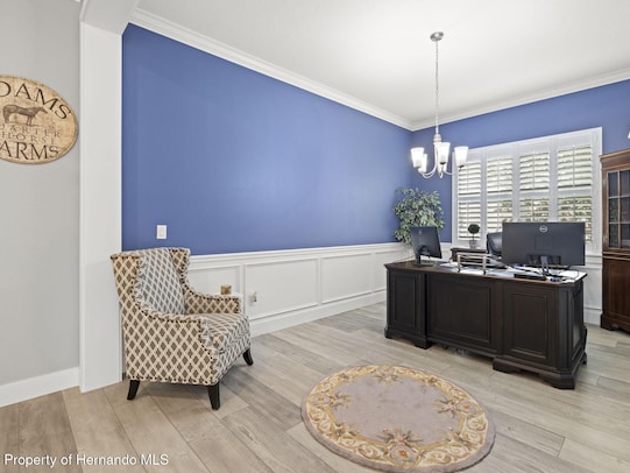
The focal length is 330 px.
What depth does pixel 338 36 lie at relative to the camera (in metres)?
3.24

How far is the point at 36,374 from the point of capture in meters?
2.52

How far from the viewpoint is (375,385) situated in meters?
2.58

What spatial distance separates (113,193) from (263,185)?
1.56m

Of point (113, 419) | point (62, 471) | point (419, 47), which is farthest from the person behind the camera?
point (419, 47)

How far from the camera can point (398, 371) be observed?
2825 millimetres

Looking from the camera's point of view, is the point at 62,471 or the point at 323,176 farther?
the point at 323,176

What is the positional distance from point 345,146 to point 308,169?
88 cm

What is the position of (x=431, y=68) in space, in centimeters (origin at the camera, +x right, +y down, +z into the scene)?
(140, -202, 384)

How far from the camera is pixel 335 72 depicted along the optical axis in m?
4.04

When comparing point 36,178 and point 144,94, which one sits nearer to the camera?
point 36,178

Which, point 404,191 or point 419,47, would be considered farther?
point 404,191

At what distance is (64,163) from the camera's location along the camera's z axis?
261 centimetres

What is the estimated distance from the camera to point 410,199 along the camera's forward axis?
5594mm

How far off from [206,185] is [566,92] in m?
4.81

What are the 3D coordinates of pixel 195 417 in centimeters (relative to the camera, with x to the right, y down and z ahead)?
(-79, 120, 221)

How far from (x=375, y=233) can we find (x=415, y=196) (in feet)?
3.45

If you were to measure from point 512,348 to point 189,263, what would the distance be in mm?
2988

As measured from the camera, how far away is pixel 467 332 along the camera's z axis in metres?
3.08

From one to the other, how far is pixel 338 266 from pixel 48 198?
3.28 meters

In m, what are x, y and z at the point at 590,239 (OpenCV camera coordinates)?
(3.65, 0.04, 4.16)

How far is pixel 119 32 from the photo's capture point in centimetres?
270

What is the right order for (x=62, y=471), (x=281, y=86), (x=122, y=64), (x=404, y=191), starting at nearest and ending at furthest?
1. (x=62, y=471)
2. (x=122, y=64)
3. (x=281, y=86)
4. (x=404, y=191)
